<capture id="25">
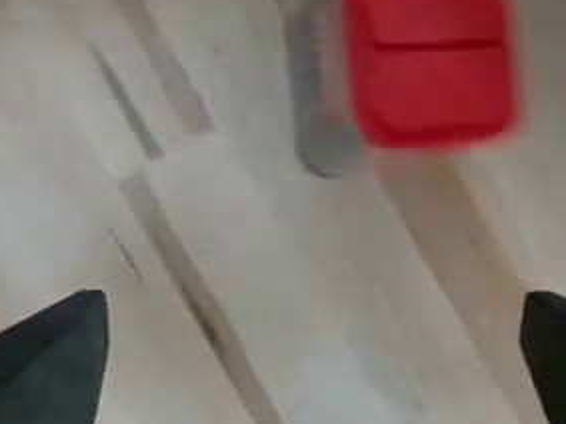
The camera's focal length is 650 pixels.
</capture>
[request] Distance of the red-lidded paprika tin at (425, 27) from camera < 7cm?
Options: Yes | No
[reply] No
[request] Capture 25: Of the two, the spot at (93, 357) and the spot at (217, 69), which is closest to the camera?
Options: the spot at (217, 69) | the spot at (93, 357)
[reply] the spot at (93, 357)
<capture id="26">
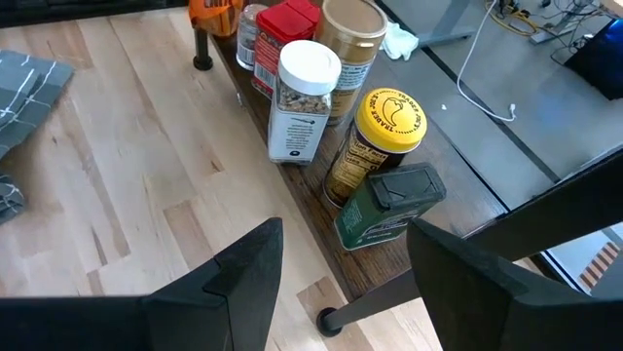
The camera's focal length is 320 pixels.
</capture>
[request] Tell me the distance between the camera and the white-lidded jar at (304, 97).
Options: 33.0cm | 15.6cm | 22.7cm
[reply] 22.7cm
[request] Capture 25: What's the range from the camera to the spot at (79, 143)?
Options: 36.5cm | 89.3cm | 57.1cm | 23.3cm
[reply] 23.3cm
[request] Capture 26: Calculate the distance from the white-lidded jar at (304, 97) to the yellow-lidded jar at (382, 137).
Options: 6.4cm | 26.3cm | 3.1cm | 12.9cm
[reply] 6.4cm
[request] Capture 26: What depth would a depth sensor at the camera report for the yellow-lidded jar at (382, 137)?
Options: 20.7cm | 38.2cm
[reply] 20.7cm
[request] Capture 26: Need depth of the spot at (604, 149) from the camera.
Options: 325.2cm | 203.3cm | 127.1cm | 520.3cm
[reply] 203.3cm
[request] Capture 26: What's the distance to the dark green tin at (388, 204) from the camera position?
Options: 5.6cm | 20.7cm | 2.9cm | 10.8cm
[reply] 20.7cm
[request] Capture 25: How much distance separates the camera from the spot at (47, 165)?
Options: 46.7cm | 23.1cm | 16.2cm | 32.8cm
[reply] 23.1cm
